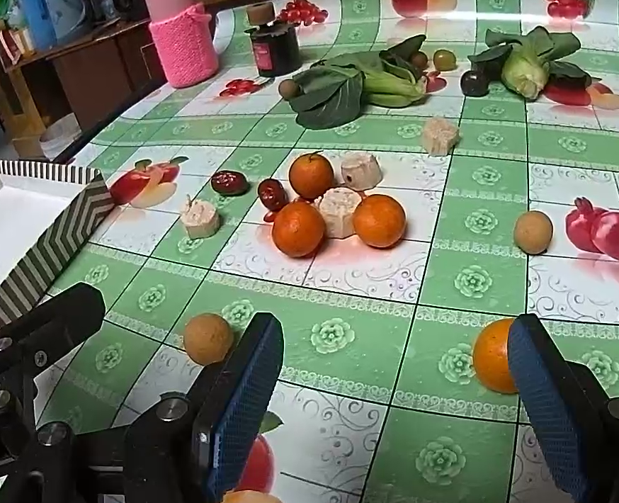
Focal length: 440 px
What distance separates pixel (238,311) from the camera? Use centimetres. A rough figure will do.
Around 25 centimetres.
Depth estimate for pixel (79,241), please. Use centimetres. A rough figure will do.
Close to 33 centimetres.
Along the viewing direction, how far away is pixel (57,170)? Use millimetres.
Maybe 379 millimetres.
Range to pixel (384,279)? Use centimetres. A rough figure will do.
Depth: 24 centimetres.
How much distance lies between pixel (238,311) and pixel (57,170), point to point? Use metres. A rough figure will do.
~0.27 metres
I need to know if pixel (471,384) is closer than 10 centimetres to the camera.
No
